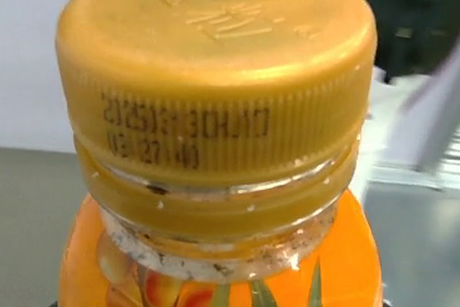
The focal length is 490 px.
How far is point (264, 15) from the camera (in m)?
0.06
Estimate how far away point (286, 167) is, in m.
0.06
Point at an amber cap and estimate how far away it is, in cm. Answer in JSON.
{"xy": [216, 75], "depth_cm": 5.1}
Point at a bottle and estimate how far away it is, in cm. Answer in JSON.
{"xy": [221, 275], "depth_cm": 7.1}
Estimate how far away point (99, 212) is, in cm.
8.2
